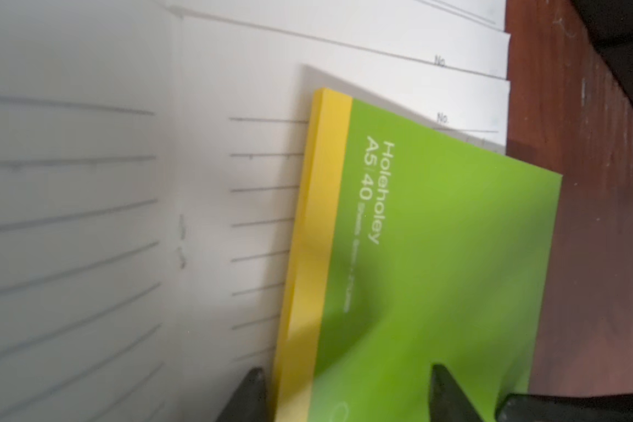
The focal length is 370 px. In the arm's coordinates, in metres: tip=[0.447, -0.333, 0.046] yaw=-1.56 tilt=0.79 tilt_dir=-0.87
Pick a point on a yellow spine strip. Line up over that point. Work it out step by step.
Yellow spine strip: at (307, 258)
Going straight down, the gripper lands at: (332, 364)
Gap right in the image ≈ -0.010 m
Gap up in the image ≈ 0.029 m
Image right, in the arm's axes = (cos(yaw), sin(yaw)) = (cos(-1.56), sin(-1.56)) = (0.011, -1.000)
Image up, in the arm's axes = (-sin(yaw), cos(yaw)) = (1.000, 0.011)
Move = gap right × image right + gap up × image up = -0.010 × (0.011, -1.000) + 0.029 × (1.000, 0.011) = (0.029, 0.010) m
Goal = tip + move = (0.447, -0.333) + (0.029, 0.010) = (0.476, -0.323) m
Distance to move = √(0.029² + 0.010²) = 0.031 m
Lined up before moving (within 0.02 m)? 0.031 ≥ 0.02, so no
